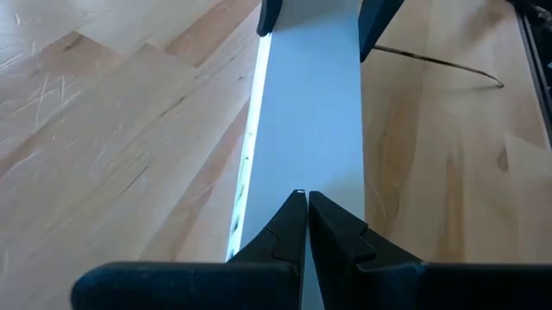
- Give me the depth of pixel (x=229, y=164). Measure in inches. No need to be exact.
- Around 7 in.
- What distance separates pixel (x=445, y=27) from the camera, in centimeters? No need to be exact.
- Around 35 cm.
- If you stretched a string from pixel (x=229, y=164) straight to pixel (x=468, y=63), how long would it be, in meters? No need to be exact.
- Around 0.31 m.
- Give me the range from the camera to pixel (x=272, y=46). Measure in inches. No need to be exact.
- Around 6 in.
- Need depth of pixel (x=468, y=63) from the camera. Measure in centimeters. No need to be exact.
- Around 32 cm.
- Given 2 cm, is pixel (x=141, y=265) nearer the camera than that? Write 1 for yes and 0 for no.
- 0
